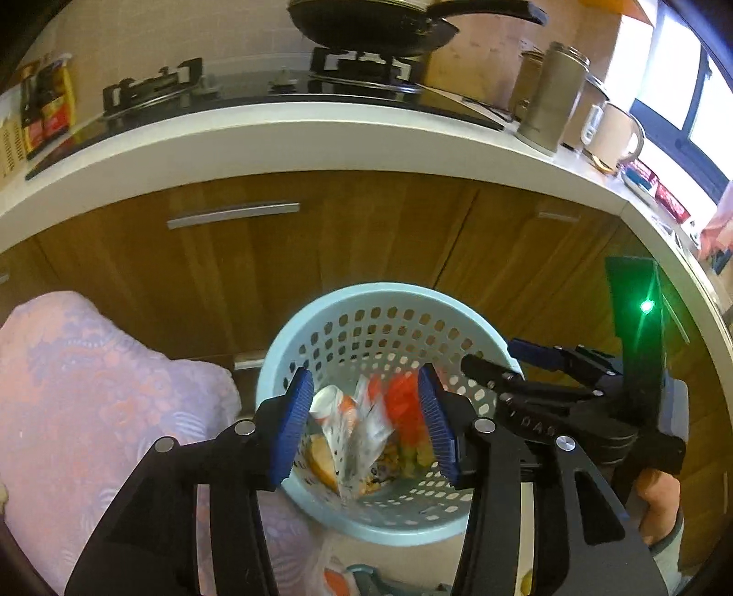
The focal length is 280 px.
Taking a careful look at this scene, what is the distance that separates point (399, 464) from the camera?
38.6 centimetres

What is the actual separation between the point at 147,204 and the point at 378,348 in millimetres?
340

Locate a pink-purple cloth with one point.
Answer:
(92, 390)

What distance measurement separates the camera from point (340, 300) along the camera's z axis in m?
0.30

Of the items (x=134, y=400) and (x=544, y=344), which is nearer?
(x=134, y=400)

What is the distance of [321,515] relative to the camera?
16.5 centimetres

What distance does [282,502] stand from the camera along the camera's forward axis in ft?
0.54

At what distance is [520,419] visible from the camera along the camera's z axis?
125 millimetres

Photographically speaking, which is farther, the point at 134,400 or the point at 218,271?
the point at 218,271

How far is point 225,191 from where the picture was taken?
0.775 ft

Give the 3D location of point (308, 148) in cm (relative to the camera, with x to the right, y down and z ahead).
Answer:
(-5.2, -13.7, 21.8)

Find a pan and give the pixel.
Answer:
(371, 27)

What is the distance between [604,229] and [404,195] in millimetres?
550

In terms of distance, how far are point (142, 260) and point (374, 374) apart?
369mm

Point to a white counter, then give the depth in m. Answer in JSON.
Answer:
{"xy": [320, 137], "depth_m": 0.213}

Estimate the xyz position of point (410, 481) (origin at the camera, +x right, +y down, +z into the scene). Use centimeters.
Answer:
(6.6, 26.9, 36.3)

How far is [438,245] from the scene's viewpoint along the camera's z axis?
0.39m

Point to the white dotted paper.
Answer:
(352, 440)

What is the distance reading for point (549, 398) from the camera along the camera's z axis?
12.9 cm

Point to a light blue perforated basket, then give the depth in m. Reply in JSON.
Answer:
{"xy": [366, 307], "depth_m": 0.322}

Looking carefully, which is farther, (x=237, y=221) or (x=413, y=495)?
(x=413, y=495)

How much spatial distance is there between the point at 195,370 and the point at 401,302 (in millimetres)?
233
